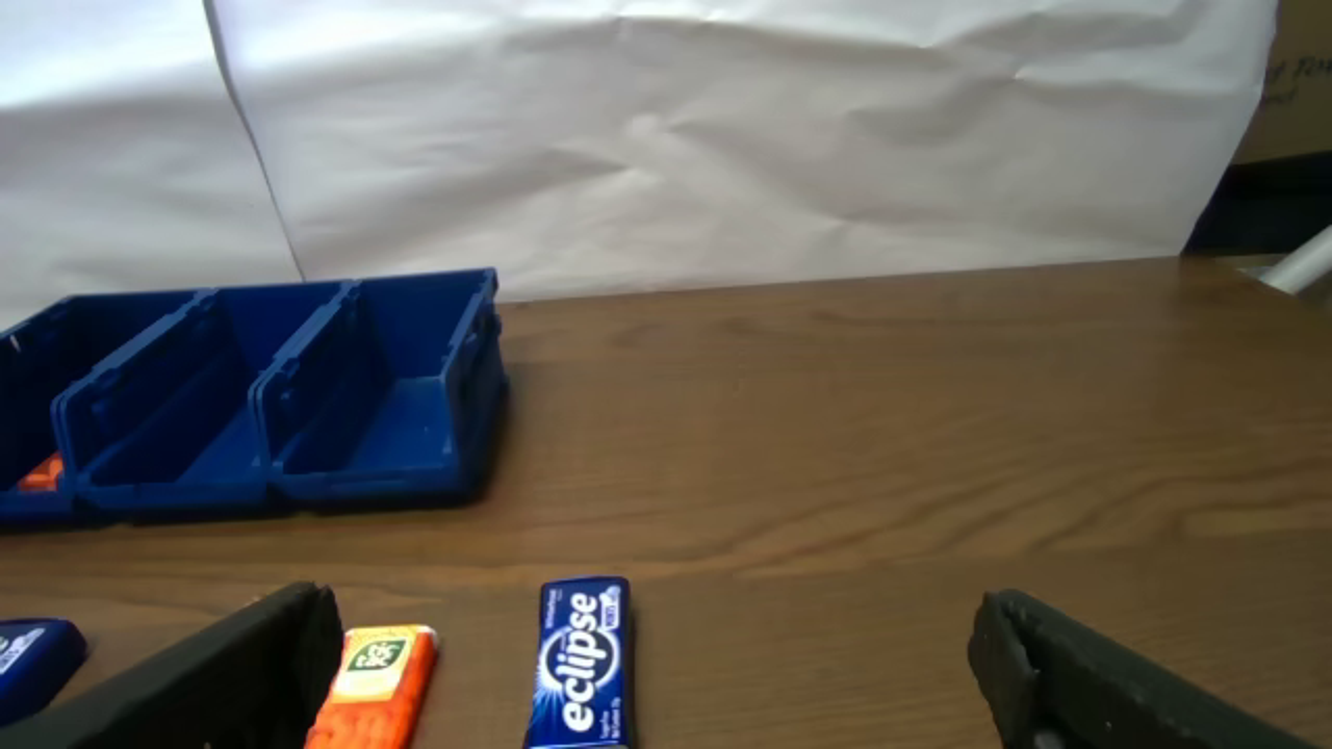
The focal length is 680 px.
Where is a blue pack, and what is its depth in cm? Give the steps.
Location: (585, 654)
Opposite edges: (538, 662), (631, 662)
Apparent span = 631 − 538 = 93 px
Actual span ≈ 3.6 cm
Distance from the camera = focal length × actual span ÷ apparent span = 680 × 3.6 ÷ 93 = 26.3 cm
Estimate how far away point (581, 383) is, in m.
0.489
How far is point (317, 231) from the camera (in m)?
0.567
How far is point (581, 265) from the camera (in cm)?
60.1
